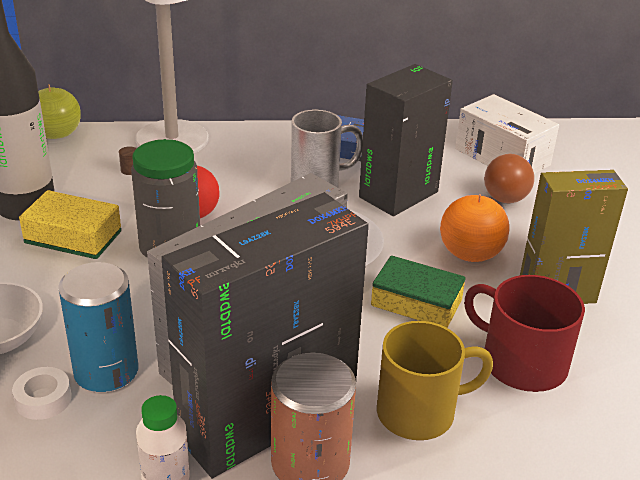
Pixel x=343, y=393 appears at a camera distance of 0.768 metres.
The depth of the ball at x=509, y=178 is 1.180 metres.
The estimated depth of the box at x=404, y=138 from the camera is 1.124 metres.
Of pixel x=26, y=228 and the mug at x=522, y=344, the more remote from the camera is pixel x=26, y=228.
Of pixel x=267, y=77 and the sponge at x=71, y=224, the one sitting further away is pixel x=267, y=77.
Pixel x=399, y=265 lies at roughly 1.043 metres from the camera.
The distance from the camera to pixel x=133, y=135 comes out to 1.342 metres.
In this image, the depth of pixel x=349, y=309 is roughly 0.832 metres.
